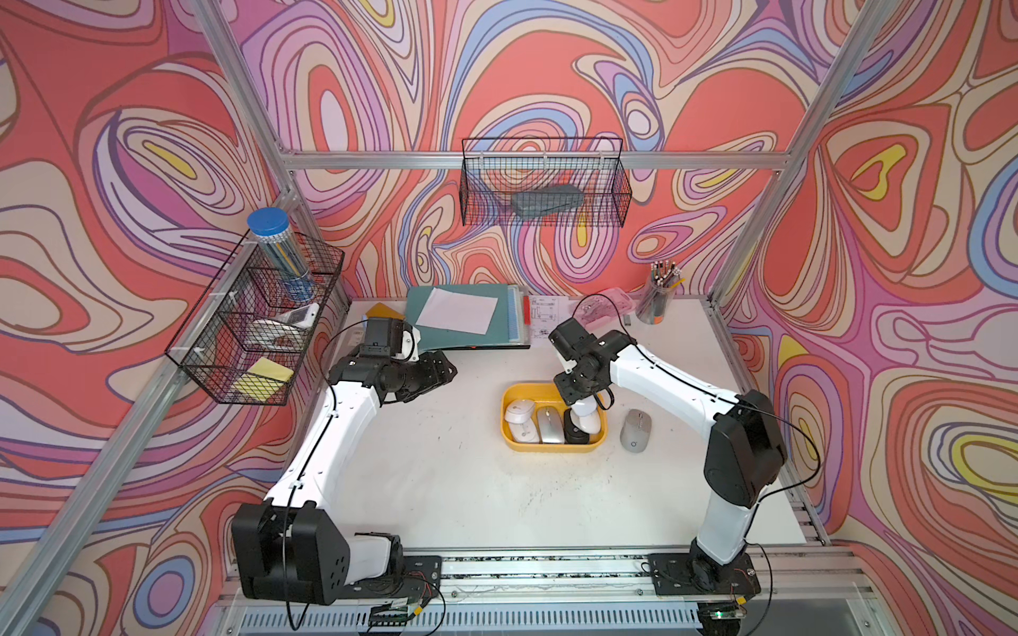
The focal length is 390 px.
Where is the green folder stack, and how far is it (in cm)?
(509, 326), 112.4 cm
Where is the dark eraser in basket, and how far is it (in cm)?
(528, 204), 90.4 cm
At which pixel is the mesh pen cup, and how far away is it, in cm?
(652, 308), 114.0 cm
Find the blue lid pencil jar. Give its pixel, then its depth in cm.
(277, 239), 72.4 cm
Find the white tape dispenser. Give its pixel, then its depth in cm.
(285, 330), 71.8 cm
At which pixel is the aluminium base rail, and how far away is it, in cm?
(483, 593), 73.5 cm
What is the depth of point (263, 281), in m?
0.751
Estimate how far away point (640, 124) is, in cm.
88.4
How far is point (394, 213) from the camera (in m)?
1.038
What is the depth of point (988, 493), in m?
0.545
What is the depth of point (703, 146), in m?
0.920
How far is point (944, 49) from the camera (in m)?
0.606
